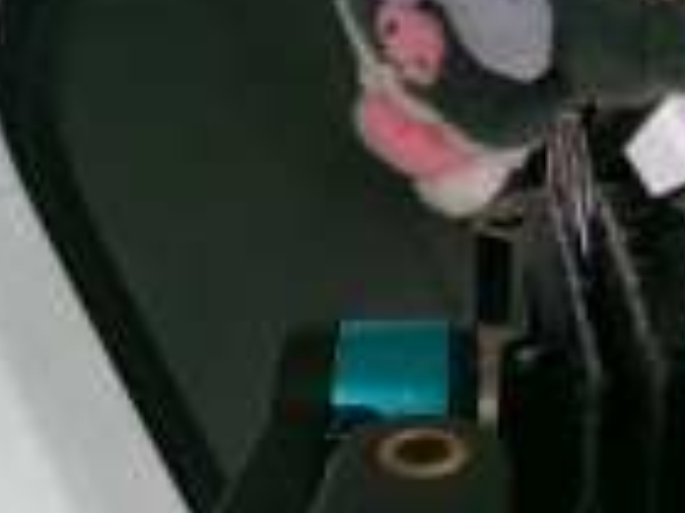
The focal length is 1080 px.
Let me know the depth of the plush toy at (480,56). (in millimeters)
Around 205 mm.
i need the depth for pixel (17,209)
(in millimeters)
It's roughly 330 mm from the lens.
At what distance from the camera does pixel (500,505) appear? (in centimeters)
Looks like 6.6 cm.
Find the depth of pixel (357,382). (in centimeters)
Around 8.7 cm.
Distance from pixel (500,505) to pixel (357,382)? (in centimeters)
Best guess: 2.3 cm.
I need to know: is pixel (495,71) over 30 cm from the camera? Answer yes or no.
No.
